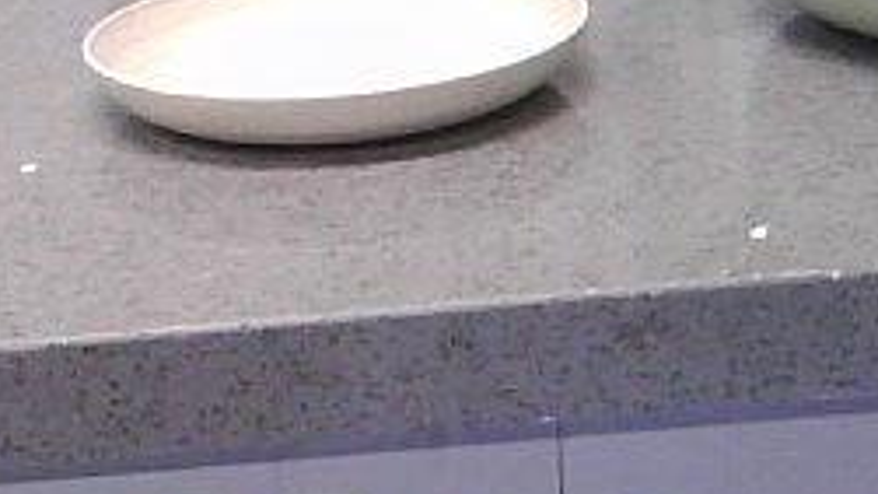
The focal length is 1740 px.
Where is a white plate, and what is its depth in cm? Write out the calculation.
Pixel: (369, 50)
Edges: (85, 52), (564, 52)
Apparent span = 564 - 85 = 479 px
Real span ≈ 18.8 cm
Distance from the camera = focal length × real span / apparent span = 1740 × 18.8 / 479 = 68.3 cm
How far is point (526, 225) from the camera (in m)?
0.536
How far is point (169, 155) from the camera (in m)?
0.627
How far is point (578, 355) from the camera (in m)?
0.489
